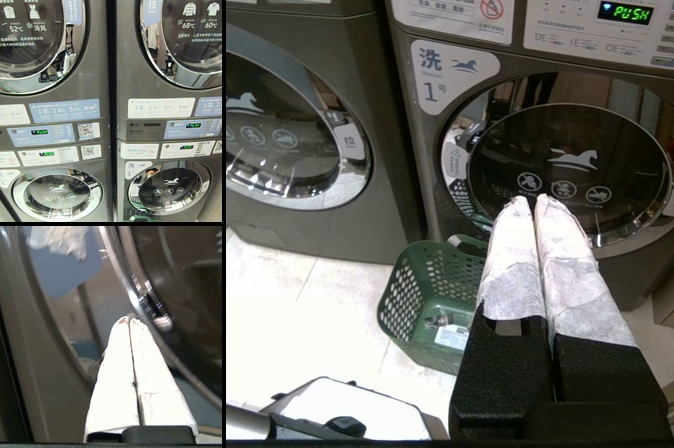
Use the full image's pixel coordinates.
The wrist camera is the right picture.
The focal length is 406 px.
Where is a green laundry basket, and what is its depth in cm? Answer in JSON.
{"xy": [422, 299], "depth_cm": 117.6}
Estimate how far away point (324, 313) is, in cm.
122.7
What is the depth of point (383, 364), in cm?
116.0
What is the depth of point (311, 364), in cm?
114.7
